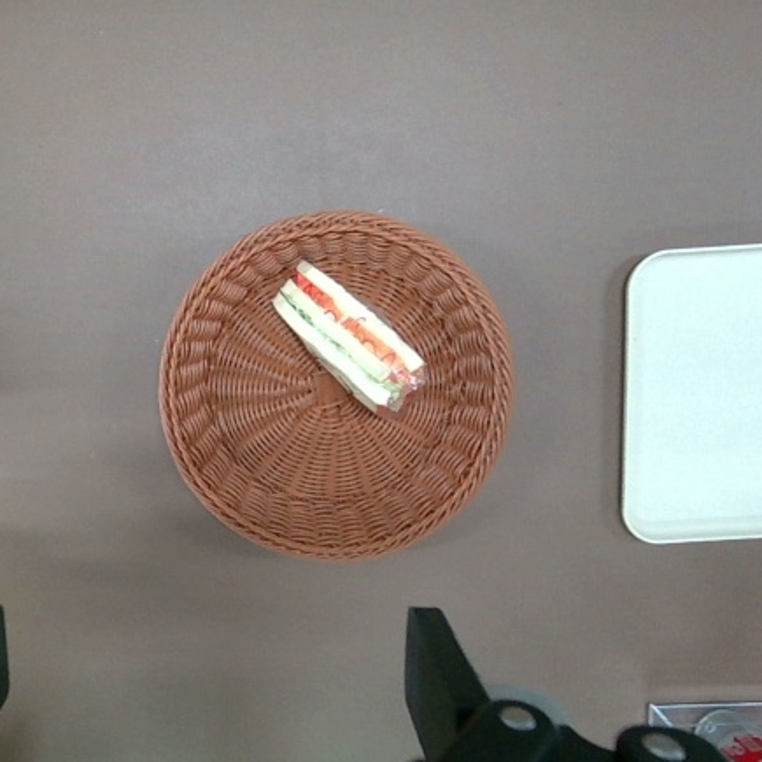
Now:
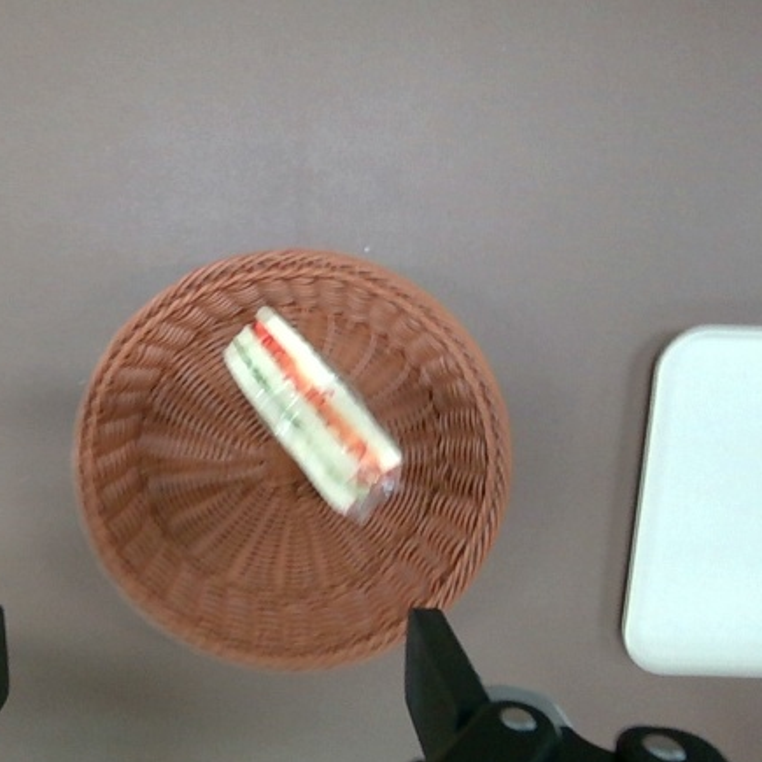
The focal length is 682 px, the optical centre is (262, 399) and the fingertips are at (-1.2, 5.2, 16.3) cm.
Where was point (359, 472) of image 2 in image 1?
[391, 373]
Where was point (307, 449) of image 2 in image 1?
[348, 362]
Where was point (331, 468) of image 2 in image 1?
[369, 373]
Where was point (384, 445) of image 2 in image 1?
[410, 353]
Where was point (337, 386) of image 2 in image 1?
[367, 313]
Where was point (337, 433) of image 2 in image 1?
[371, 347]
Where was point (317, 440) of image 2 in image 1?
[356, 355]
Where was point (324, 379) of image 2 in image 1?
[357, 309]
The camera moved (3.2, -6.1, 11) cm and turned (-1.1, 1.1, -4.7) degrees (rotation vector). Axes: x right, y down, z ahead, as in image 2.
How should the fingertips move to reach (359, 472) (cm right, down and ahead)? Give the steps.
In image 1: (391, 373)
Lens distortion: small
Without the rotation = (391, 373) rotated by (1.1, -1.1, 4.7) degrees = (380, 370)
Shift in y = 370 - 472 = -102 px
Pixels from centre = 370 - 399 = -29 px
Depth = (focal length × move down - pixels from centre × move ahead) / shift = (682 × (-6.1) - (-29) × 11) / (-102) = (-4160.2 - (-319)) / (-102) = -3841.2 / (-102) = 37.7 cm
Right of the camera = (x - centre x) × depth / focal length = (359 - 262) × 37.7 / 682 = 5.4 cm
Down from the camera = (y - centre y) × depth / focal length = (472 - 399) × 37.7 / 682 = 4.0 cm
From the fingertips = (right, down, depth) - fingertips = (5.4, 4.0, 37.7) - (-1.2, 5.2, 16.3) = (6.6, -1.2, 21.4) cm
Is that point where the fingertips would close? no
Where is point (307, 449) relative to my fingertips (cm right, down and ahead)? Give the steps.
In image 1: (348, 362)
Lens distortion: small
Without the rotation = (348, 362) rotated by (1.1, -1.1, 4.7) degrees = (338, 356)
Shift in y = 356 - 449 = -93 px
Pixels from centre = 356 - 399 = -43 px
Depth = (focal length × move down - pixels from centre × move ahead) / shift = (682 × (-6.1) - (-43) × 11) / (-93) = (-4160.2 - (-473)) / (-93) = -3687.2 / (-93) = 39.6 cm
Right of the camera = (x - centre x) × depth / focal length = (307 - 262) × 39.6 / 682 = 2.6 cm
Down from the camera = (y - centre y) × depth / focal length = (449 - 399) × 39.6 / 682 = 2.9 cm
From the fingertips = (right, down, depth) - fingertips = (2.6, 2.9, 39.6) - (-1.2, 5.2, 16.3) = (3.8, -2.3, 23.3) cm
Is that point where the fingertips would close? no
